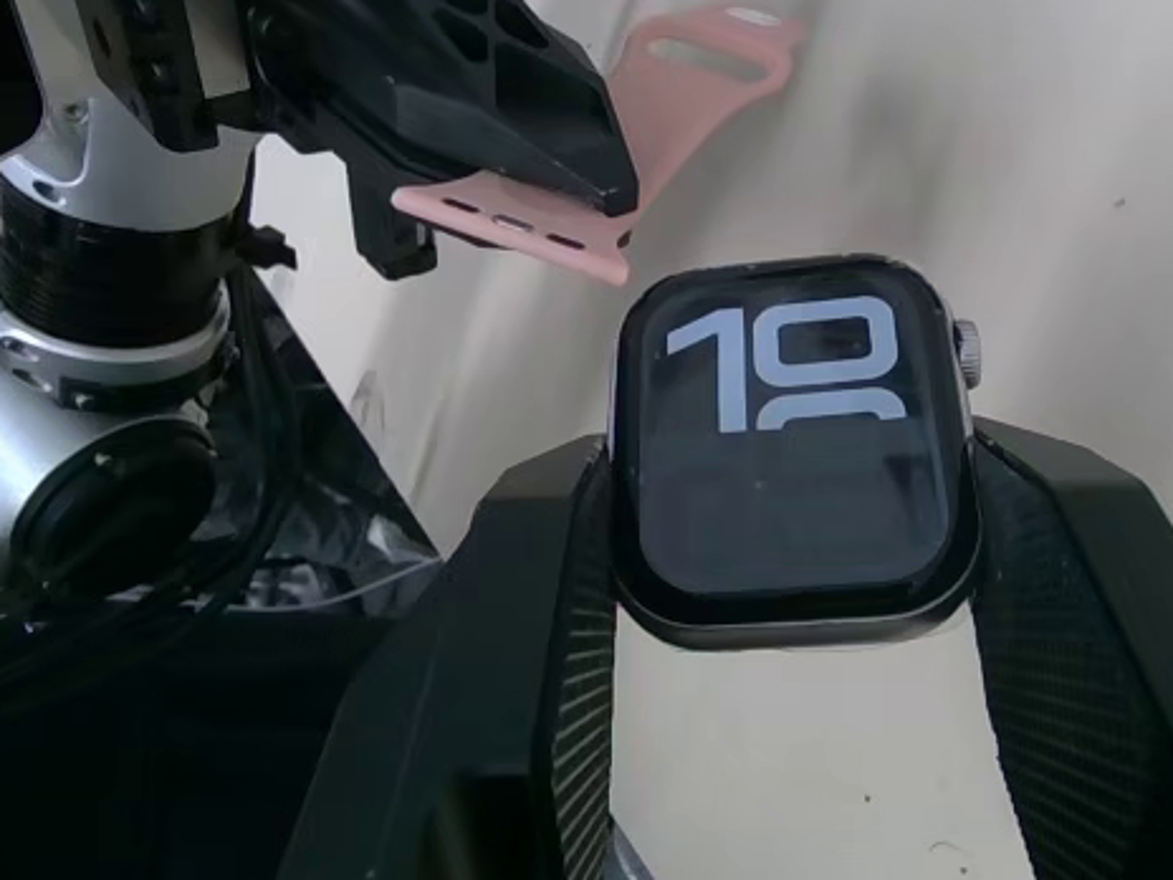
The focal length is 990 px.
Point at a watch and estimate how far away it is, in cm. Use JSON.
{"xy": [797, 448], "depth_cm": 9.0}
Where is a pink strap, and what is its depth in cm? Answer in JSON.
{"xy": [661, 125], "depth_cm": 14.2}
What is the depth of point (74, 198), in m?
0.236
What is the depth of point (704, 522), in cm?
8.8
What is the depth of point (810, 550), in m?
0.085
